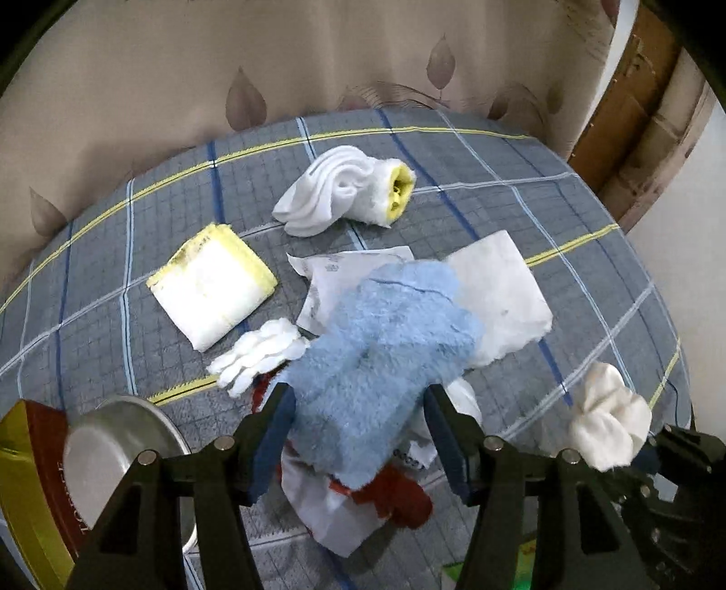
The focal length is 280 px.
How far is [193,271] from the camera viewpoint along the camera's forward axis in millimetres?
164

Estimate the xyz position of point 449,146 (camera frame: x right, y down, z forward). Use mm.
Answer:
(117, -213, 296)

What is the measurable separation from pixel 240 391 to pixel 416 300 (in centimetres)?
9.1

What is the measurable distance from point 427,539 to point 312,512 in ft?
0.254

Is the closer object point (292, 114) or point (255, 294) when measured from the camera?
point (255, 294)

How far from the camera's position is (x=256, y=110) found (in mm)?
239

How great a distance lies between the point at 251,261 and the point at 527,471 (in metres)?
0.184

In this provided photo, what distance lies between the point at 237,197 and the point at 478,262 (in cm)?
21.4

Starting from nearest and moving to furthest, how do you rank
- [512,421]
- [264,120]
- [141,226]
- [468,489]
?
[468,489] → [512,421] → [141,226] → [264,120]

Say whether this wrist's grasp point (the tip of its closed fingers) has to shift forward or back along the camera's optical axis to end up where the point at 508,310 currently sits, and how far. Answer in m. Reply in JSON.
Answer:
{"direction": "forward", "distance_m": 0.019}

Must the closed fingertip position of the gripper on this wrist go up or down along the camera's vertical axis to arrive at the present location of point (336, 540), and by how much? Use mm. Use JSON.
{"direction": "down", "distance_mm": 85}

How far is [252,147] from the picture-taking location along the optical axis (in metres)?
0.246

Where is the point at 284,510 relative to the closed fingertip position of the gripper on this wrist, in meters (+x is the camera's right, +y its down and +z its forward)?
(-0.044, 0.083, 0.001)

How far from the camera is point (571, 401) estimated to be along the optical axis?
6.73 inches

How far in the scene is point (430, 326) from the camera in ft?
0.403

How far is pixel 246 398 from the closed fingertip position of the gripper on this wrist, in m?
0.079

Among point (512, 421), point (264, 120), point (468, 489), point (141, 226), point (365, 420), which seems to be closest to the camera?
point (468, 489)

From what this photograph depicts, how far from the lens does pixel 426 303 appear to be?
126 mm

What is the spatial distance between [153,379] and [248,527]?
121mm

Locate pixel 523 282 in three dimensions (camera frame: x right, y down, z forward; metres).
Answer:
(0.102, -0.019, 0.150)

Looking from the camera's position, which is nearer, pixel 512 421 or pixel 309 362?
pixel 309 362

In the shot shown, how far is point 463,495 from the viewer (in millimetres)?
64

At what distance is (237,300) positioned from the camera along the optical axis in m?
0.170

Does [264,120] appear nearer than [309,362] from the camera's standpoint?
No

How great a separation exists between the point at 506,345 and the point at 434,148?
259 mm

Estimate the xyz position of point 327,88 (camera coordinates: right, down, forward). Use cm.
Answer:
(-3.6, -26.5, 24.8)

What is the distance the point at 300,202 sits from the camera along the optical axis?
0.574 feet
